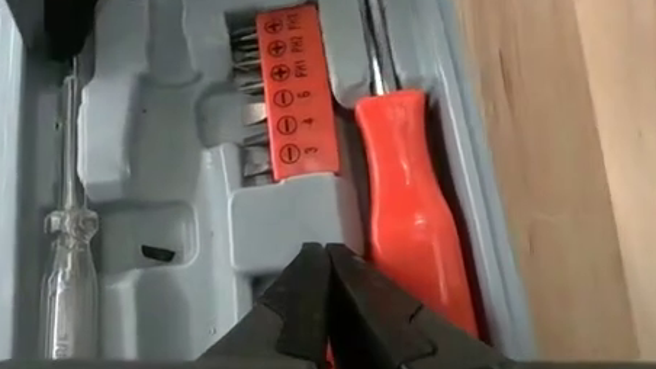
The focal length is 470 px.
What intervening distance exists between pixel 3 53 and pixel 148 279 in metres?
0.076

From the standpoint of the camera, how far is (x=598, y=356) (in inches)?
4.76

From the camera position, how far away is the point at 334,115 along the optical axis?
12.0cm

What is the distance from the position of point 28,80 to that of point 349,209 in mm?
94

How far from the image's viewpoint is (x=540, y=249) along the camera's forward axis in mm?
127

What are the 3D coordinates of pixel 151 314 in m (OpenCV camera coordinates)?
(-0.044, 0.033, 0.114)

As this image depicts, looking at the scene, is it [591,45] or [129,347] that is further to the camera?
[591,45]

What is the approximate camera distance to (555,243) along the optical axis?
128 mm

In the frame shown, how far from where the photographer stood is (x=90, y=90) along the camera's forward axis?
4.82 inches

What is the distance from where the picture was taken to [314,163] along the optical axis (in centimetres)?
11.5

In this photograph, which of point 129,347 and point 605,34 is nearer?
point 129,347

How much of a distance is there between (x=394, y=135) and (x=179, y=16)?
2.77 inches

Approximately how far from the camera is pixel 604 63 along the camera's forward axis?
0.139 meters

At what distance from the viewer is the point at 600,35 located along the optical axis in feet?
0.462

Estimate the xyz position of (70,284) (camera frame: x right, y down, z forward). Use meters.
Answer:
(-0.065, 0.025, 0.112)

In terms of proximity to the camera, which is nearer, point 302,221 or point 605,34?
point 302,221

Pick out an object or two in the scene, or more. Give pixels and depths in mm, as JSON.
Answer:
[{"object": "blue-grey tool case", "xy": [174, 193], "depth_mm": 122}, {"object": "red-handled screwdriver", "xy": [414, 214], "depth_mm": 108}]
